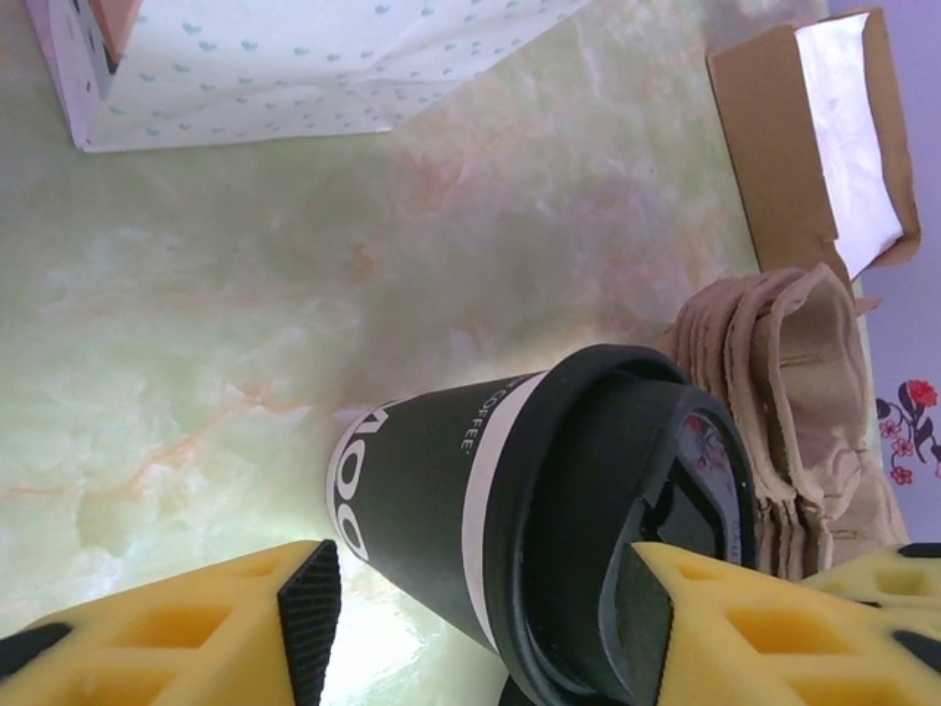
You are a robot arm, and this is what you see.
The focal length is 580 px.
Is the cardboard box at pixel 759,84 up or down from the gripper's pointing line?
Up.

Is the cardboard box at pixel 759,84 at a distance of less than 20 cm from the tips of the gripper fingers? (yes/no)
No.

